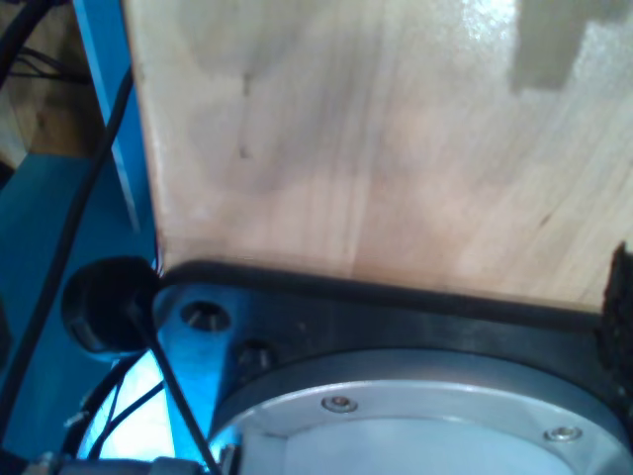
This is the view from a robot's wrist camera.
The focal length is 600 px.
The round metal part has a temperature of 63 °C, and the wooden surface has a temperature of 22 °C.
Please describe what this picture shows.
The picture shows a pale wooden surface beside a dark plate bearing a round silver-grey metal part with screws, with black cables and blue surfaces on the left.
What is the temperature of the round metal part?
The temperature of the round metal part is 63 °C.
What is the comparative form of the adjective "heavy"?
Heavier
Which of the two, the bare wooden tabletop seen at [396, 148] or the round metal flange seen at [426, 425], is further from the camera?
round metal flange
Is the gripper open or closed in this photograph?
This cannot be determined from the view.
